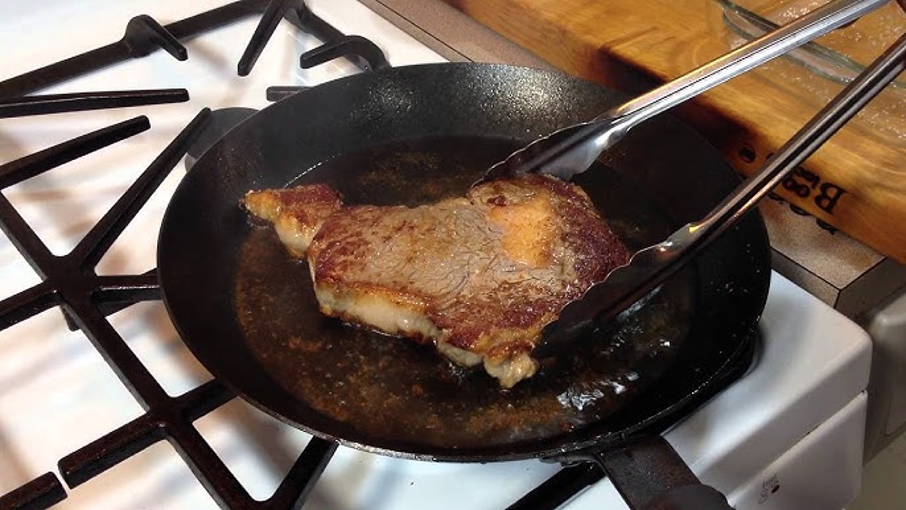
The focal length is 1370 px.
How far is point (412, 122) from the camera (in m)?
0.78
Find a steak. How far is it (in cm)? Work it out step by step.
Pixel: (451, 264)
Edge pixels: (247, 209), (625, 262)
Apparent size = sqrt((625 - 247)**2 + (262 - 209)**2) = 382 px
Actual size ~ 18.6 cm
Depth = focal length * actual size / apparent size = 1370 * 18.6 / 382 = 66.7 cm
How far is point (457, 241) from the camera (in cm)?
67.7
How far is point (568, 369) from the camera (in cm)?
63.4
